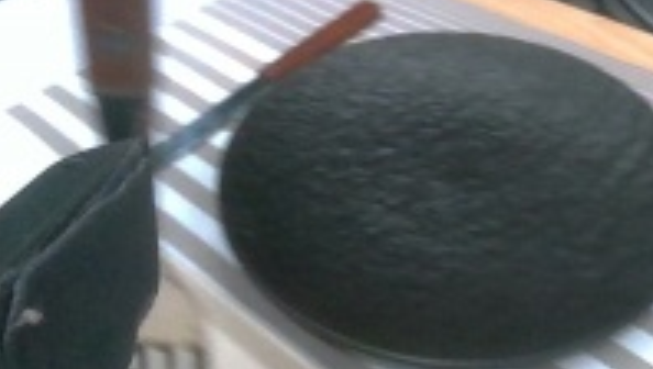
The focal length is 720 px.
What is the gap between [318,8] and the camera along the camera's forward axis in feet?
1.520

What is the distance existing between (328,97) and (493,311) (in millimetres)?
150

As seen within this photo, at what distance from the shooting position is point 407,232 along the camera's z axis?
30.7cm

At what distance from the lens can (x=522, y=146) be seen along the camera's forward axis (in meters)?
0.338

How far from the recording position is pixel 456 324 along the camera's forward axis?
0.263 meters

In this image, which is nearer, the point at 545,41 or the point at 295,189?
the point at 295,189

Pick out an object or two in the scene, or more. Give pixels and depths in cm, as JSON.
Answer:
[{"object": "black plate", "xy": [460, 189], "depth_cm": 32.3}]

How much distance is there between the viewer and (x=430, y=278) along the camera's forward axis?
286mm

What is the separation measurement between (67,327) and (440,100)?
0.310 metres

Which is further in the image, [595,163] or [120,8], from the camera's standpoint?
[595,163]

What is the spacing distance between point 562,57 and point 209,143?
189 millimetres

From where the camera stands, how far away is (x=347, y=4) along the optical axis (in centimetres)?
46.6

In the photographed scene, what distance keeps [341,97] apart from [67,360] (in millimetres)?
302

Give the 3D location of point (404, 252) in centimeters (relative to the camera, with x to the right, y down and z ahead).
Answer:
(3.3, 2.8, 30.0)

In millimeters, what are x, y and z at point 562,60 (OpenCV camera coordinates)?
(124, -65, 364)

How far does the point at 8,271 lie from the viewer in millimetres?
66

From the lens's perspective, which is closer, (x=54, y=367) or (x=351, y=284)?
(x=54, y=367)

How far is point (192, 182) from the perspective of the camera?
0.352 meters
